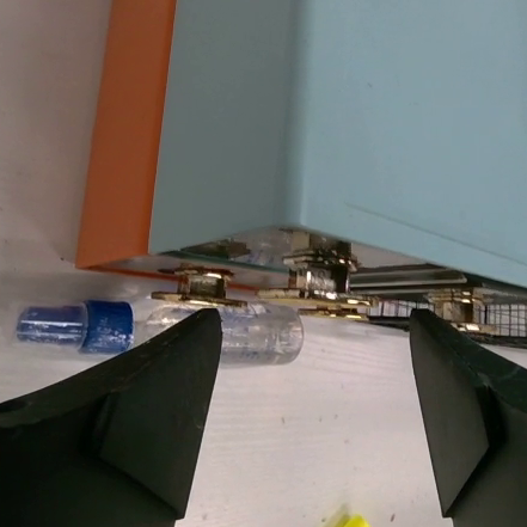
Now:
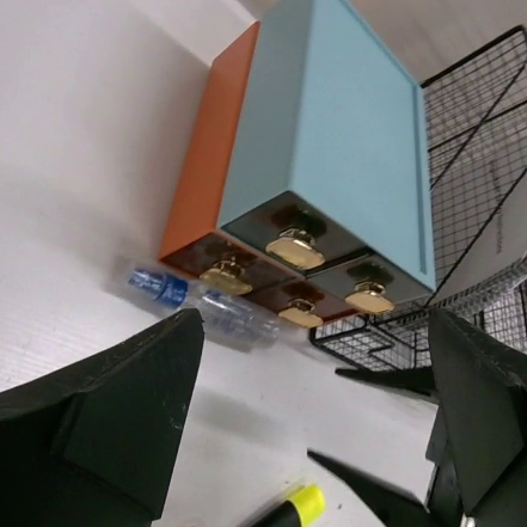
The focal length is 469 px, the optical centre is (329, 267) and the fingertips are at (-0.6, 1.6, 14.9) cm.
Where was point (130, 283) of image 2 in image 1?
[21, 338]
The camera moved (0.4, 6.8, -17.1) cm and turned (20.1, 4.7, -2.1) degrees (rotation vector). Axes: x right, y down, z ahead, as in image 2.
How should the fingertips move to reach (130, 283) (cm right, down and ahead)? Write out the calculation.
Match in image 1: (21, 338)
Lens distortion: small
Corrected for the turn = (21, 338) rotated by (-20.1, -4.7, 2.1) degrees = (-89, 520)
Parallax in y = 520 − 283 = 237 px
Pixels from centre = 520 − 267 = 253 px
Depth = (focal length × move down − pixels from centre × move ahead) / parallax = (469 × 6.8 − 253 × (-17.1)) / 237 = (3189.2 − (-4326.3)) / 237 = 7515.5 / 237 = 31.7 cm
Right of the camera = (x − centre x) × depth / focal length = (130 − 329) × 31.7 / 469 = -13.5 cm
Down from the camera = (y − centre y) × depth / focal length = (283 − 267) × 31.7 / 469 = 1.1 cm
Offset = (right, down, depth) − fingertips = (-13.5, 1.1, 31.7) − (-0.6, 1.6, 14.9) = (-12.9, -0.5, 16.8) cm
Would closing now pinch that exact spot? no
